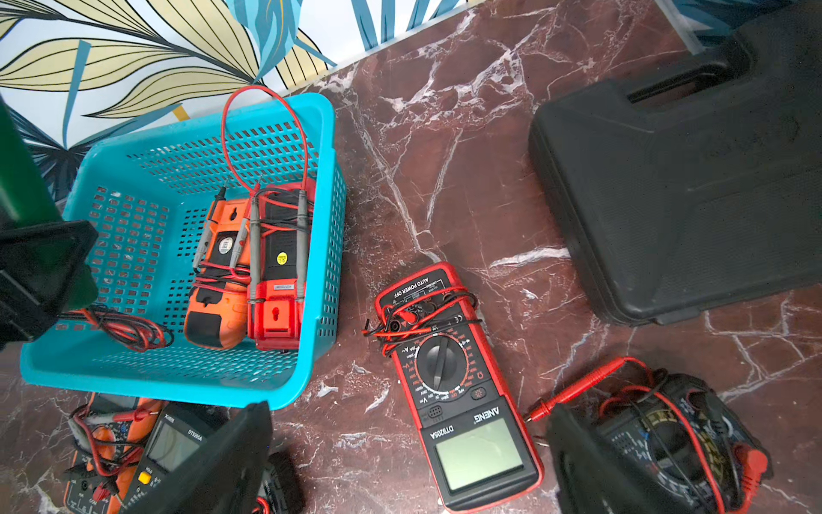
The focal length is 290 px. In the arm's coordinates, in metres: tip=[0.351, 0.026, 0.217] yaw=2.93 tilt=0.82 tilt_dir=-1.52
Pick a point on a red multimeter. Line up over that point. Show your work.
Red multimeter: at (463, 391)
Going straight down, the gripper lands at: (456, 380)
Error right in the picture ≈ 0.005 m
Error up in the picture ≈ -0.008 m
Picture right, in the arm's axes = (cos(yaw), sin(yaw)) = (cos(2.93), sin(2.93)) = (-0.978, 0.210)
Picture up, in the arm's axes = (-sin(yaw), cos(yaw)) = (-0.210, -0.978)
Move = error right × picture right + error up × picture up = 0.005 × (-0.978, 0.210) + (-0.008) × (-0.210, -0.978) = (-0.003, 0.009) m
New position = tip + move = (0.351, 0.026) + (-0.003, 0.009) = (0.348, 0.035) m
Length of the move = √((-0.003)² + 0.009²) = 0.009 m
Lined up before moving (within 0.02 m)? 0.009 < 0.02, so yes
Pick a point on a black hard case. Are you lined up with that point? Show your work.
Black hard case: at (689, 191)
Going straight down, the gripper lands at: (456, 380)
Error right in the picture ≈ 0.179 m
Error up in the picture ≈ 0.125 m
Picture right, in the arm's axes = (cos(yaw), sin(yaw)) = (cos(2.93), sin(2.93)) = (-0.978, 0.210)
Picture up, in the arm's axes = (-sin(yaw), cos(yaw)) = (-0.210, -0.978)
Move = error right × picture right + error up × picture up = 0.179 × (-0.978, 0.210) + 0.125 × (-0.210, -0.978) = (-0.201, -0.085) m
New position = tip + move = (0.351, 0.026) + (-0.201, -0.085) = (0.150, -0.059) m
Length of the move = √((-0.201)² + (-0.085)²) = 0.218 m
Lined up (within 0.02 m)? 0.218 ≥ 0.02, so no
